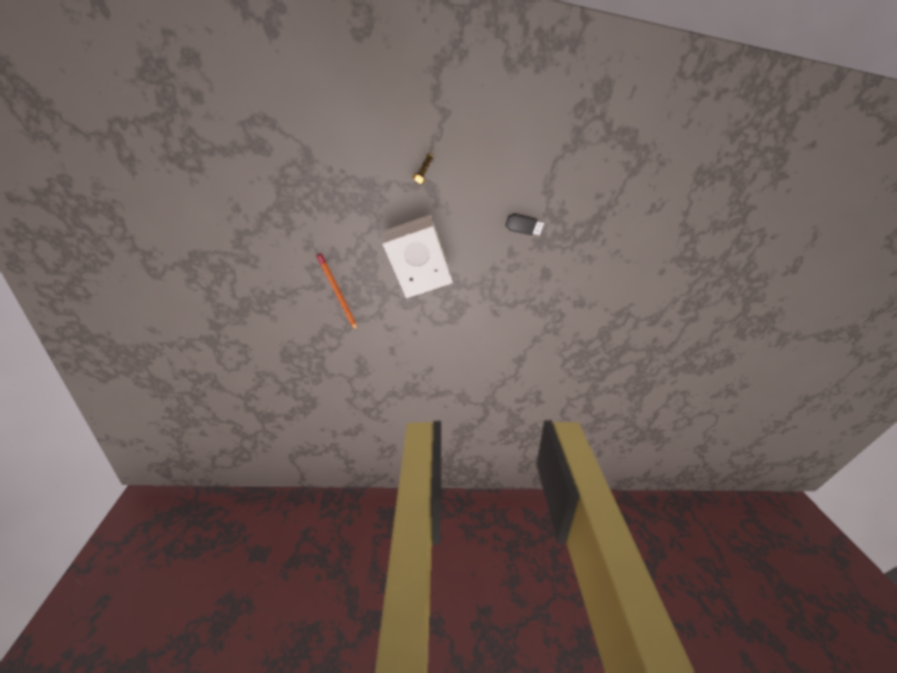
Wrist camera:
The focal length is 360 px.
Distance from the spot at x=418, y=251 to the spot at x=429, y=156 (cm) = 10
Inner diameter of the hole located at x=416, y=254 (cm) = 3
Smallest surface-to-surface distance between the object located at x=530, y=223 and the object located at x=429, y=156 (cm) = 10
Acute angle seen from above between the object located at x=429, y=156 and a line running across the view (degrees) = 59
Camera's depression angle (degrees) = 56
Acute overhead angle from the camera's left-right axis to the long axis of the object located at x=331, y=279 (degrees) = 75
